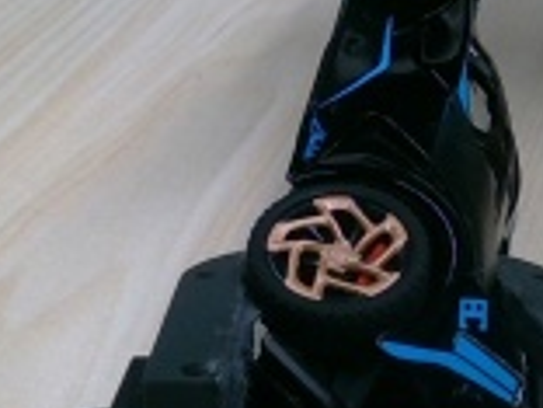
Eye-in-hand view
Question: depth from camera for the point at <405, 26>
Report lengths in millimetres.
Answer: Approx. 110 millimetres.

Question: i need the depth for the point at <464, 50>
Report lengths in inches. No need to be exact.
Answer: Approx. 4 inches.

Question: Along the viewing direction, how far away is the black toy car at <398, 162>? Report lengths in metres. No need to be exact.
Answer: Approx. 0.09 metres.

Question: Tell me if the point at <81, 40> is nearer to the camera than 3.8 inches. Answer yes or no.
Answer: No.

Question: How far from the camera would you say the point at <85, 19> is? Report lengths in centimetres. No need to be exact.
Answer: Approx. 25 centimetres.

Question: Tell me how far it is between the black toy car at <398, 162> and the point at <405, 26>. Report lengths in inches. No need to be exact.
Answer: Approx. 1 inch.

